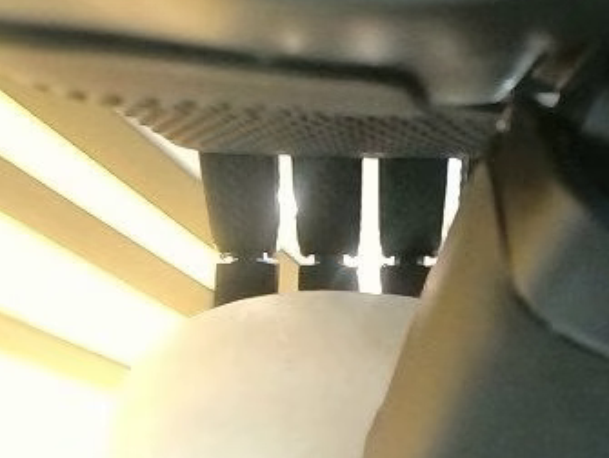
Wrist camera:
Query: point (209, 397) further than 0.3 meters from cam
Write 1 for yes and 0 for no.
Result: 0
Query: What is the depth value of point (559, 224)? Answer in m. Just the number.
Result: 0.051
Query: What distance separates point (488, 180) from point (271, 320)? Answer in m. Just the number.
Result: 0.073
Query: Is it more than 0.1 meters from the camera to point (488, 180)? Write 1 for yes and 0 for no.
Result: 0
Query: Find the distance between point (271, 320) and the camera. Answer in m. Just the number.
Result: 0.124
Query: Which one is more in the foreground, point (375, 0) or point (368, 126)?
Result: point (375, 0)
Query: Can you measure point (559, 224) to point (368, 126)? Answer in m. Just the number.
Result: 0.035
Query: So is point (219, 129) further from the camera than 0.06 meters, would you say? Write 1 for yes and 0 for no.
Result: 1
